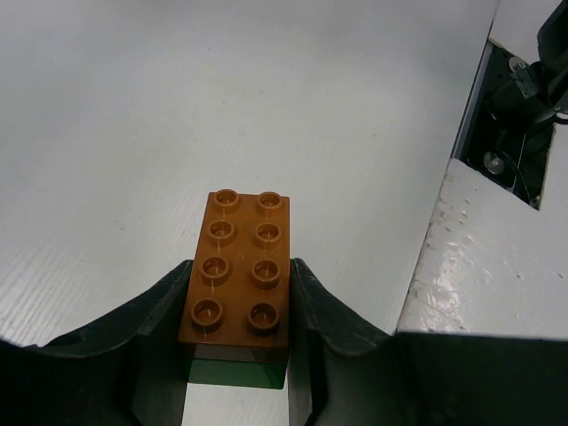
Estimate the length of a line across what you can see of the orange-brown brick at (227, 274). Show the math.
Real span ≈ 3.0 cm
Endpoints: (192, 273), (287, 278)
Span in pixels = sqrt((287 - 192)^2 + (278 - 273)^2) = 95 px
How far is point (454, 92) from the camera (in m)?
0.46
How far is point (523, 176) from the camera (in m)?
0.45
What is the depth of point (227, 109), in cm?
37.2
